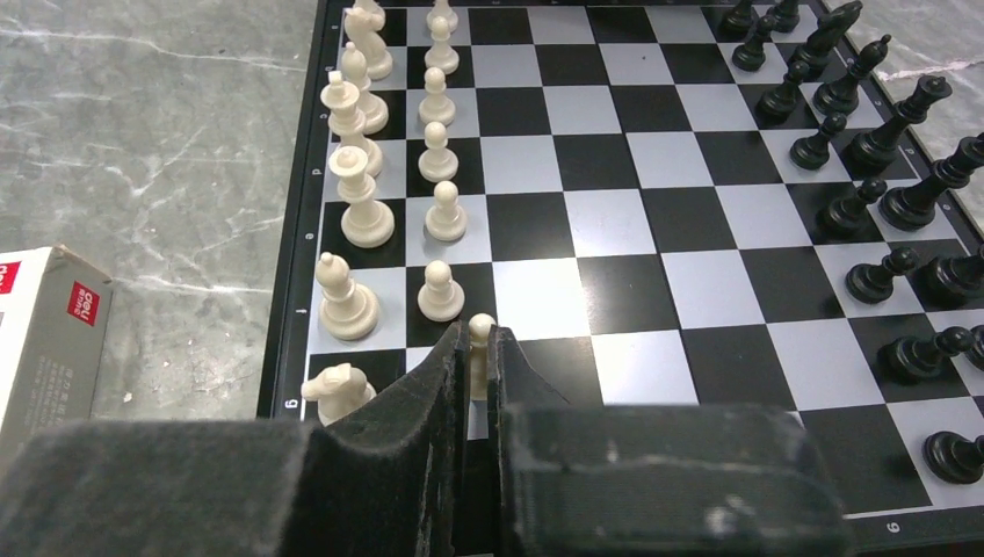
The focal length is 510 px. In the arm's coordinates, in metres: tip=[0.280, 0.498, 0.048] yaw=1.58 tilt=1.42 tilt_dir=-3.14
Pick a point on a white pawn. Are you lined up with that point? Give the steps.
White pawn: pixel (442, 295)
Going straight down, the gripper lands at: (480, 365)
Gap right in the image ≈ -0.013 m
Gap up in the image ≈ 0.019 m
Image right, in the arm's axes = (cos(yaw), sin(yaw)) = (cos(1.58), sin(1.58)) = (-0.009, 1.000)
Image up, in the arm's axes = (-sin(yaw), cos(yaw)) = (-1.000, -0.009)
Move = gap right × image right + gap up × image up = -0.013 × (-0.009, 1.000) + 0.019 × (-1.000, -0.009) = (-0.019, -0.013) m
New position = tip + move = (0.280, 0.498) + (-0.019, -0.013) = (0.261, 0.485) m
Length of the move = √((-0.019)² + (-0.013)²) = 0.023 m
Lined up (within 0.02 m)? 0.023 ≥ 0.02, so no
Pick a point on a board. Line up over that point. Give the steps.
Board: pixel (653, 263)
Going straight down, the gripper lands at: (480, 365)
Gap right in the image ≈ 0.064 m
Gap up in the image ≈ 0.041 m
Image right, in the arm's axes = (cos(yaw), sin(yaw)) = (cos(1.58), sin(1.58)) = (-0.009, 1.000)
Image up, in the arm's axes = (-sin(yaw), cos(yaw)) = (-1.000, -0.009)
Move = gap right × image right + gap up × image up = 0.064 × (-0.009, 1.000) + 0.041 × (-1.000, -0.009) = (-0.042, 0.064) m
New position = tip + move = (0.280, 0.498) + (-0.042, 0.064) = (0.238, 0.562) m
Length of the move = √((-0.042)² + 0.064²) = 0.077 m
Lined up before the move (within 0.02 m)? 0.077 ≥ 0.02, so no
